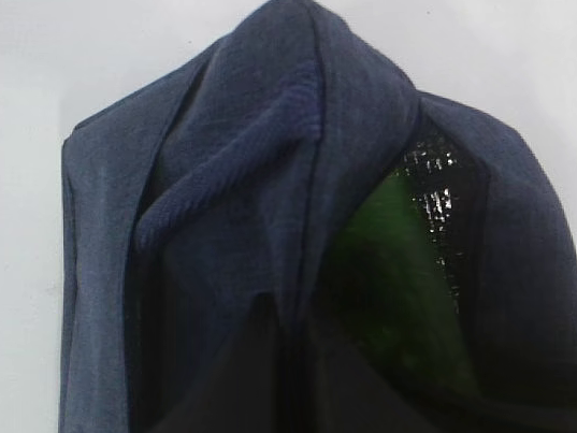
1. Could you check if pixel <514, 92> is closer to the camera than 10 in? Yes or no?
No.
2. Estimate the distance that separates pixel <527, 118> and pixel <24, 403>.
My estimate is 14 in.
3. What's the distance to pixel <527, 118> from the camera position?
Looks like 15 in.
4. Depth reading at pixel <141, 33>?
The depth is 11 in.
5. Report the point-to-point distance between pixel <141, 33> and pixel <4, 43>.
I'd say 3 in.
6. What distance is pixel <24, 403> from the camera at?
Approximately 9 in.
